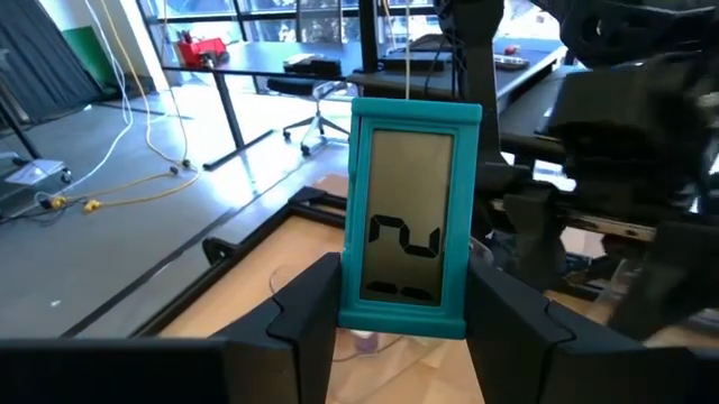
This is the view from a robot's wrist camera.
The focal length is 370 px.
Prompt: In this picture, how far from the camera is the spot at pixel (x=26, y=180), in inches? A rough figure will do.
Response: 103 in

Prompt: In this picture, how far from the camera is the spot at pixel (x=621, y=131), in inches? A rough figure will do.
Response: 7 in

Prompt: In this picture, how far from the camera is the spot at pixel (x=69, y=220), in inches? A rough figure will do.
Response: 95 in

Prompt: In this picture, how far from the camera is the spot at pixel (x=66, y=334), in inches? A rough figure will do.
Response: 63 in

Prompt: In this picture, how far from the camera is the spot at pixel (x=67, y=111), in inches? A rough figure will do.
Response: 169 in

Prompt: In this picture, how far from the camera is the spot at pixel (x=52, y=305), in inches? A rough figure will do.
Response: 70 in

